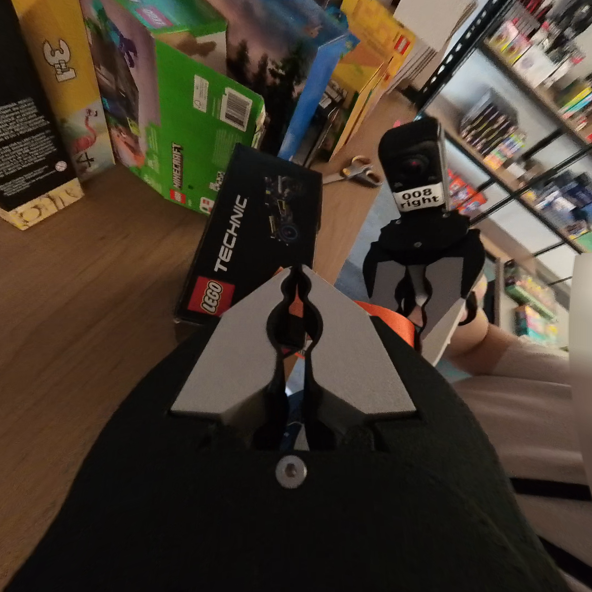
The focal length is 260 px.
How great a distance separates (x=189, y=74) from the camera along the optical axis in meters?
0.216

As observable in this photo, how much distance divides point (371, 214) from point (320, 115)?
7.481 ft

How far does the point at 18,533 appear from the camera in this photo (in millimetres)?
202

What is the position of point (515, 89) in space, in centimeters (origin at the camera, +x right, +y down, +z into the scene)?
(200.7, -188.4, 230.7)

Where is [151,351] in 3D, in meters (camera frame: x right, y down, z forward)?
(-0.155, 0.060, 0.282)

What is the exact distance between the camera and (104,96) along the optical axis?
273mm

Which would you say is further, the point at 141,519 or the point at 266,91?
the point at 266,91

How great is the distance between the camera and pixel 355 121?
48.0cm

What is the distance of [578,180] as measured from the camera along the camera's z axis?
2.456 metres

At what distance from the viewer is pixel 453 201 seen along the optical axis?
113.55 inches

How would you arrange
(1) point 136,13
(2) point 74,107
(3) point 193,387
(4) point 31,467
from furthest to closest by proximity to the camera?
(2) point 74,107 > (4) point 31,467 > (1) point 136,13 > (3) point 193,387

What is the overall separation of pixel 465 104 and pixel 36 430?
143.68 inches

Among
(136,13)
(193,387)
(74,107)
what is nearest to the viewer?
(193,387)

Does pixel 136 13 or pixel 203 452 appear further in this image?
pixel 136 13

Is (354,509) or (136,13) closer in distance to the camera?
(354,509)

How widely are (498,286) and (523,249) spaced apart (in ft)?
8.301

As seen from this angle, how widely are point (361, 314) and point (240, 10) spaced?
315 millimetres

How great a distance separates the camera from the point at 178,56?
206mm

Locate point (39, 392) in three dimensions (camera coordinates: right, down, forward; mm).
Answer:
(-229, 86, 236)

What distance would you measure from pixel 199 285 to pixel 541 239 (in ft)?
14.428

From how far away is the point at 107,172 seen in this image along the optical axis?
0.340 meters

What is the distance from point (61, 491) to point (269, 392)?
0.895ft

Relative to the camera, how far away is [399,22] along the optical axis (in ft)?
1.381
